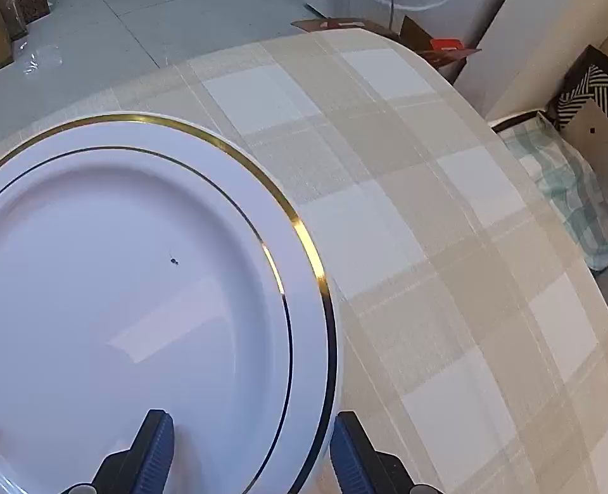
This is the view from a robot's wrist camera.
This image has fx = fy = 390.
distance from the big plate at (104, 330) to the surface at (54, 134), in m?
I get 0.087 metres.
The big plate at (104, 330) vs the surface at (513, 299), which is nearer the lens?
The big plate at (104, 330), it seems.
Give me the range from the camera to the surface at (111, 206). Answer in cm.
About 13.2 centimetres from the camera.
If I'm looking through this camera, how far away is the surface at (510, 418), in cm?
23.8 centimetres.
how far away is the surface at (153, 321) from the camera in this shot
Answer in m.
Somewhere near 0.126 metres.
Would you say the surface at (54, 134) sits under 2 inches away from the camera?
No.
